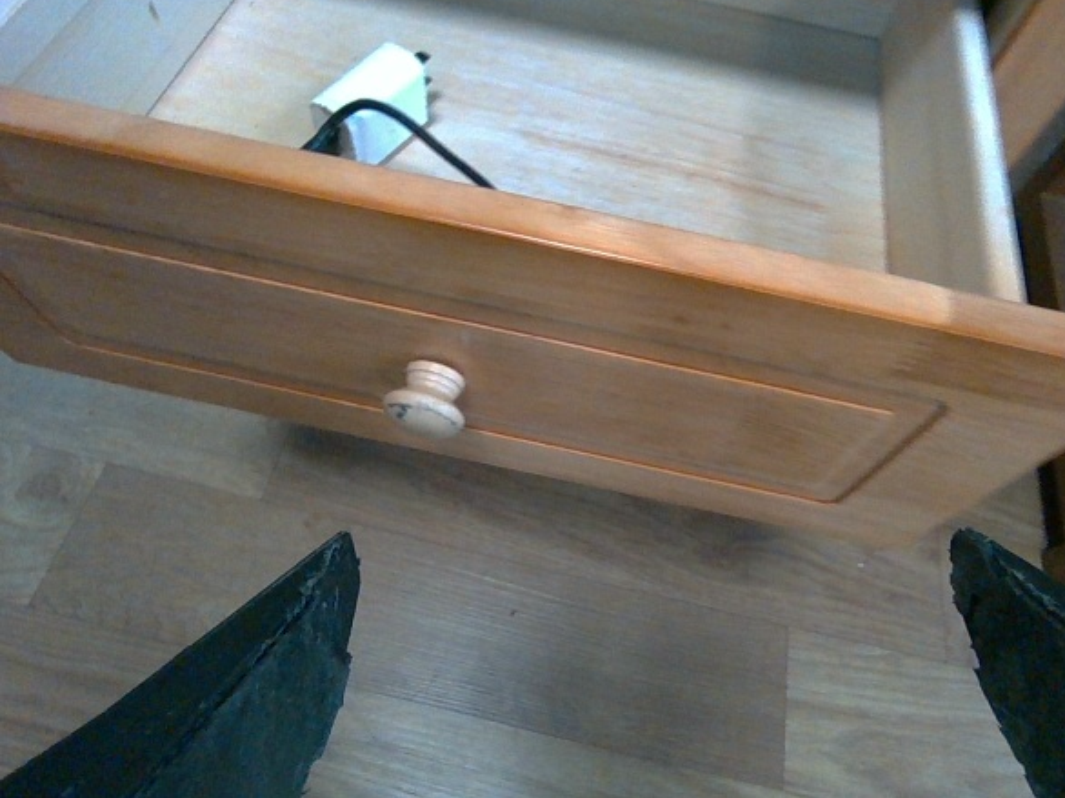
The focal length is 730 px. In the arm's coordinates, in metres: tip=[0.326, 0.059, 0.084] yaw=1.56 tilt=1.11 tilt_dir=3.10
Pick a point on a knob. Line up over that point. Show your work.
Knob: at (422, 400)
Spot straight below the gripper: (537, 793)
Offset right in the picture ≈ -0.049 m
Offset up in the picture ≈ 0.078 m
Picture right, in the arm's axes = (cos(yaw), sin(yaw)) = (cos(1.56), sin(1.56)) = (0.011, 1.000)
Picture up, in the arm's axes = (-sin(yaw), cos(yaw)) = (-1.000, 0.011)
Move = offset right * picture right + offset up * picture up = -0.049 * (0.011, 1.000) + 0.078 * (-1.000, 0.011) = (-0.079, -0.048) m
Goal = tip + move = (0.326, 0.059) + (-0.079, -0.048) = (0.247, 0.011) m
Length of the move = sqrt((-0.079)^2 + (-0.048)^2) = 0.092 m
Already lined up (within 0.02 m)? 0.092 >= 0.02, so no
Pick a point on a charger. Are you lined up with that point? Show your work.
Charger: at (373, 91)
Spot straight below the gripper: (537, 793)
Offset right in the picture ≈ -0.090 m
Offset up in the picture ≈ 0.230 m
Picture right, in the arm's axes = (cos(yaw), sin(yaw)) = (cos(1.56), sin(1.56)) = (0.011, 1.000)
Picture up, in the arm's axes = (-sin(yaw), cos(yaw)) = (-1.000, 0.011)
Move = offset right * picture right + offset up * picture up = -0.090 * (0.011, 1.000) + 0.230 * (-1.000, 0.011) = (-0.231, -0.087) m
Goal = tip + move = (0.326, 0.059) + (-0.231, -0.087) = (0.095, -0.028) m
Length of the move = sqrt((-0.231)^2 + (-0.087)^2) = 0.247 m
Lined up (within 0.02 m)? 0.247 >= 0.02, so no
